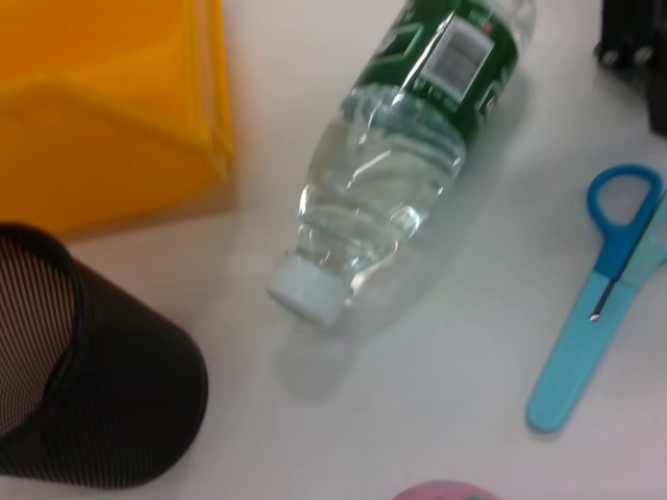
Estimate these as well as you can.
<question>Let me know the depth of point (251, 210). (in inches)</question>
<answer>That's 12.8 inches.</answer>
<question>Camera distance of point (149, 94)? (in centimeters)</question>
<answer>It's 37.1 centimeters away.</answer>
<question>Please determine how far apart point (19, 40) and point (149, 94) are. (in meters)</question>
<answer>About 0.078 meters apart.</answer>
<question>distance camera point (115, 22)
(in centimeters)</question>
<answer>Close to 36.2 centimeters.</answer>
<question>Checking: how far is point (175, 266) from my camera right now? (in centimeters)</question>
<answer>32.1 centimeters from the camera.</answer>
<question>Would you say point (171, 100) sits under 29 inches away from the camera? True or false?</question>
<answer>True.</answer>
